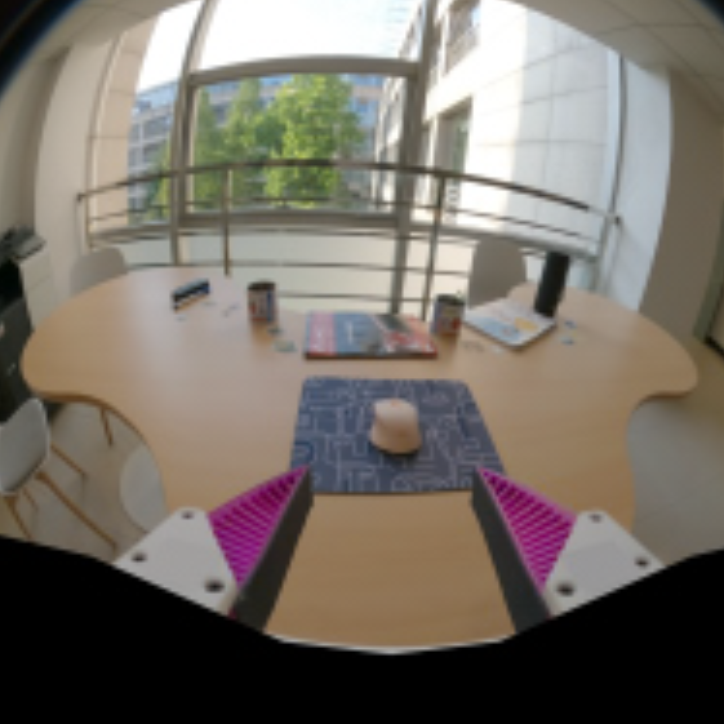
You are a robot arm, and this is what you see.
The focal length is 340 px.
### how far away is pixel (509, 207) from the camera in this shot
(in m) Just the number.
1.959

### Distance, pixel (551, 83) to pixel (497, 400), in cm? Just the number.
366.4

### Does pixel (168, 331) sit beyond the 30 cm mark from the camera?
Yes.

